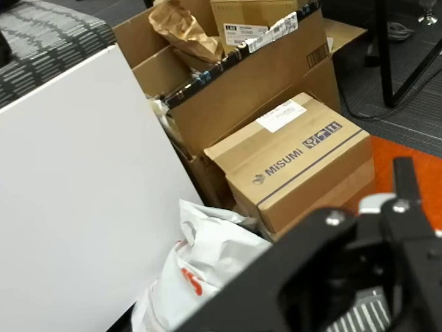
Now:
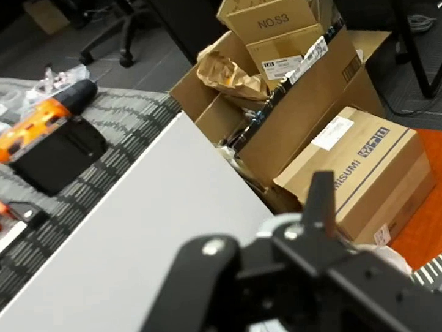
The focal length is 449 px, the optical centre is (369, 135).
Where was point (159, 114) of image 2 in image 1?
[86, 40]
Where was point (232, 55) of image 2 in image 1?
[193, 9]
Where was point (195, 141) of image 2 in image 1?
[121, 80]
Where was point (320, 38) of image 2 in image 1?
[291, 14]
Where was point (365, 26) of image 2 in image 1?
[342, 19]
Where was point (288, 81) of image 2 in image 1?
[246, 48]
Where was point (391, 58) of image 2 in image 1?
[361, 59]
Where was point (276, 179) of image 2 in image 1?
[207, 150]
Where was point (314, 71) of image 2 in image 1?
[277, 46]
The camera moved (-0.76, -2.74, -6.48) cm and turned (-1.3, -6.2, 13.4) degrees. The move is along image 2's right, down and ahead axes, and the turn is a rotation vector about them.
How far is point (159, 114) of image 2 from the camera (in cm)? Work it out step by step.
Same point in image 1: (86, 40)
Lens distortion: small
With the camera's turn undone = (86, 40) rotated by (1.3, 6.2, -13.4) degrees = (134, 94)
Disparity in x = 134 − 159 = -25 px
Pixels from centre = 134 − 369 = -235 px
Depth = (focal length × move right − pixels from centre × move ahead) ÷ disparity = (449 × (-0.76) − (-235) × (-6.48)) ÷ (-25) = (-341.24 − 1522.8) ÷ (-25) = -1864.04 ÷ (-25) = 74.6 cm
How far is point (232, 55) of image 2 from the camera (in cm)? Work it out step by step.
Same point in image 1: (193, 9)
Lens distortion: small
With the camera's turn undone = (193, 9) rotated by (1.3, 6.2, -13.4) degrees = (221, 40)
Disparity in y = 40 − 55 = -15 px
Pixels from centre = 40 − 135 = -95 px
Depth = (focal length × move down − pixels from centre × move ahead) ÷ disparity = (449 × (-2.74) − (-95) × (-6.48)) ÷ (-15) = (-1230.26 − 615.6) ÷ (-15) = -1845.86 ÷ (-15) = 123.1 cm
